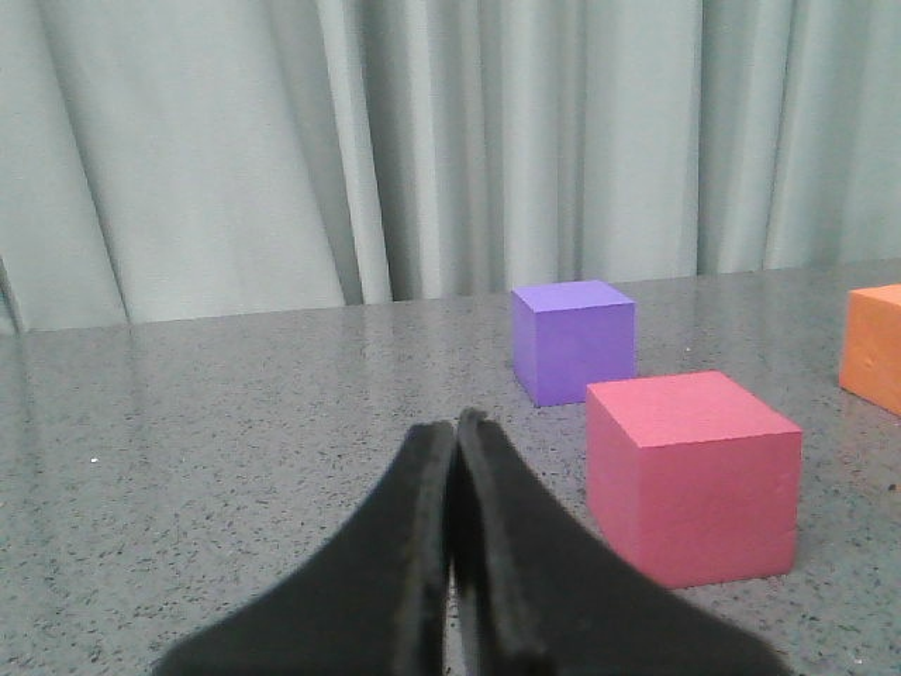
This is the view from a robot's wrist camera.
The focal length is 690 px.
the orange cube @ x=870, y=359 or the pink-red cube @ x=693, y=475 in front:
The pink-red cube.
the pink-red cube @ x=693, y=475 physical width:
3.2 inches.
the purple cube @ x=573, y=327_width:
3.0 inches.
